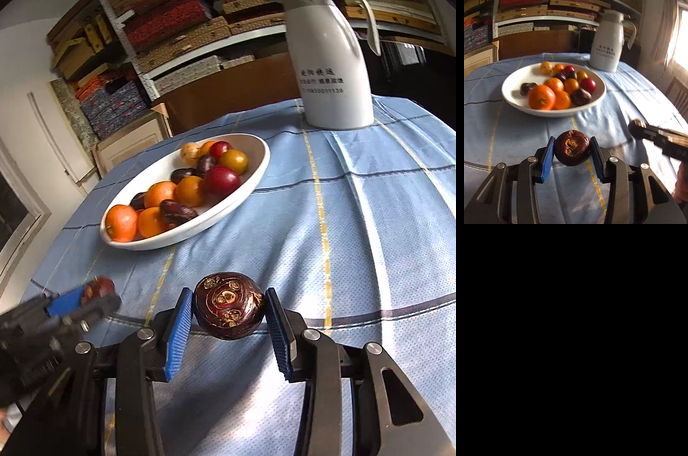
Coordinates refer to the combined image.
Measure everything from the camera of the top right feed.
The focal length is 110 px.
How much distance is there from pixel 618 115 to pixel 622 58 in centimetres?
128.1

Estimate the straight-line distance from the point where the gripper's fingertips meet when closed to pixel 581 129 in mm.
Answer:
64

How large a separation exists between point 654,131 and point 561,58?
19.83 inches

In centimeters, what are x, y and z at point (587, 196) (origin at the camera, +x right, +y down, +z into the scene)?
(1.7, 11.3, 10.9)

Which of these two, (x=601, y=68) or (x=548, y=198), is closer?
(x=548, y=198)

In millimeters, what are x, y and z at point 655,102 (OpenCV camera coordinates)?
(301, -37, 316)

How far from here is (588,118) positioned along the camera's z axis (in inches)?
8.45

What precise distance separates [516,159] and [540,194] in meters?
0.064

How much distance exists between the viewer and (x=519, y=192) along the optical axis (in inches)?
1.61

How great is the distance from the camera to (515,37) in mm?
747

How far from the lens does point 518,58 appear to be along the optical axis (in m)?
0.450

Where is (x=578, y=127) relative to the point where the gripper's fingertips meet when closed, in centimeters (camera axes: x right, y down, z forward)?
(0.9, -0.7, 6.3)

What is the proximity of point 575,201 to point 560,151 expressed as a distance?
0.254 ft

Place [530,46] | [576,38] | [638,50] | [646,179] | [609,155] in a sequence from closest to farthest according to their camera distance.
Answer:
1. [646,179]
2. [609,155]
3. [530,46]
4. [576,38]
5. [638,50]

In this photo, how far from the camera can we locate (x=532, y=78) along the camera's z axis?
0.958 ft

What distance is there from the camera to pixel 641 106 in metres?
0.282

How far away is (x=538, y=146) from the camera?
0.506ft

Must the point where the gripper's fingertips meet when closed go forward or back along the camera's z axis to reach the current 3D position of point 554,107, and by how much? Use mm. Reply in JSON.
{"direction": "forward", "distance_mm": 55}

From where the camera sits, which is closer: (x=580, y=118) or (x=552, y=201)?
(x=552, y=201)

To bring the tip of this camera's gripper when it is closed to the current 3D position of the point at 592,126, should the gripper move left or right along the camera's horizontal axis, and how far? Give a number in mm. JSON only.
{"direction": "right", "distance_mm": 35}

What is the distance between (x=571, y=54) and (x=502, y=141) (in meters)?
0.593

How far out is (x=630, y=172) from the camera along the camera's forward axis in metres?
0.067

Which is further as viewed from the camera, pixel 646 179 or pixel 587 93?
pixel 587 93

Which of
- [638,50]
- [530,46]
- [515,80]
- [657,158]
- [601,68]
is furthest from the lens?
[638,50]

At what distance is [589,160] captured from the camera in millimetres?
150

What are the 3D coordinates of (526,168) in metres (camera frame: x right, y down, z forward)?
(-0.036, 0.041, 0.064)

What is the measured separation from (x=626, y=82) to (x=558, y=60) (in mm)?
318
